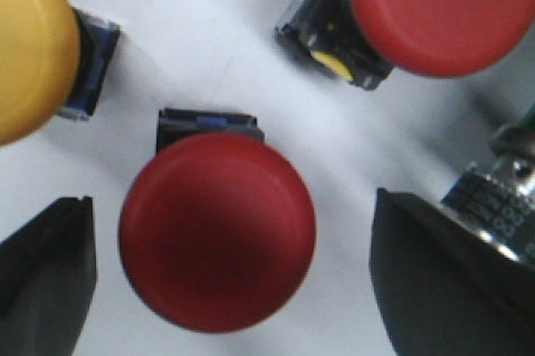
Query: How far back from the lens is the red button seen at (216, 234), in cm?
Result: 10.3 cm.
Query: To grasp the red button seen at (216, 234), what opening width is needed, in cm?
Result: 3.7 cm.
